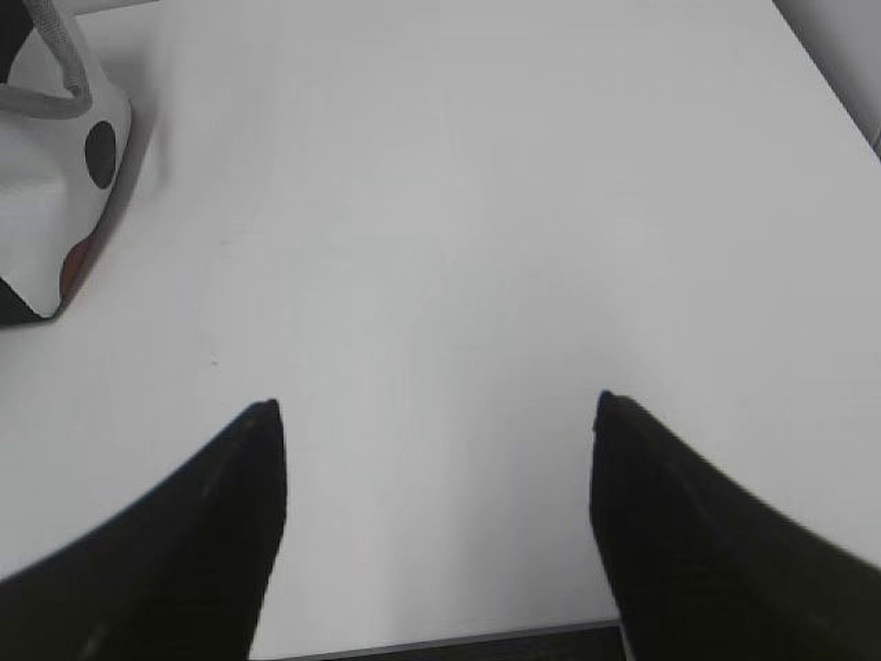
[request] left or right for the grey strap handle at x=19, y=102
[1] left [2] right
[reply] 1
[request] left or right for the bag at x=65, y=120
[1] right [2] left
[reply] 2
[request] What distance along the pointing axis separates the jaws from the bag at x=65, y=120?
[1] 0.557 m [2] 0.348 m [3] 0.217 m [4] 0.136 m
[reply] 2
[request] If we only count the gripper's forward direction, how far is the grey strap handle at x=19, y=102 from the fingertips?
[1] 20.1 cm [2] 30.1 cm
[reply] 2
